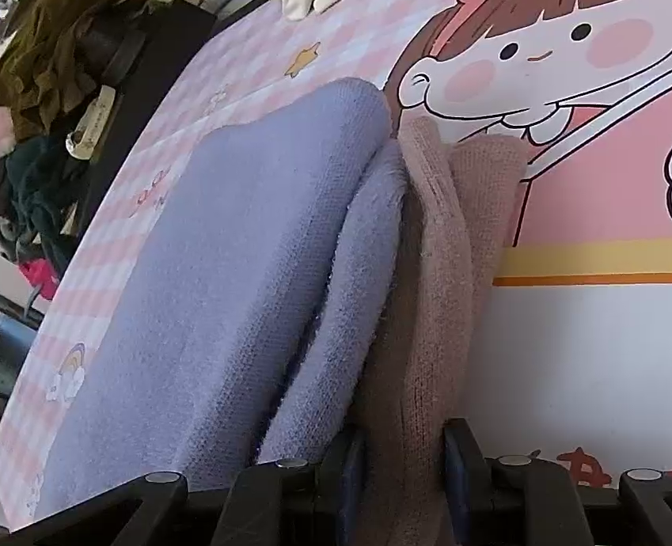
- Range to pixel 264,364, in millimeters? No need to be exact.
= 143
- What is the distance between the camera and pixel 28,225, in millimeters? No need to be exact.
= 827
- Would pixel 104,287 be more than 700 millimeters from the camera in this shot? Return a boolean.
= False
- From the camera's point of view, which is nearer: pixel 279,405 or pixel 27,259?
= pixel 279,405
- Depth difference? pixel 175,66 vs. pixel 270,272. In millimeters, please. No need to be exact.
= 549
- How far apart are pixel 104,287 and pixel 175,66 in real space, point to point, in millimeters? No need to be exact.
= 354
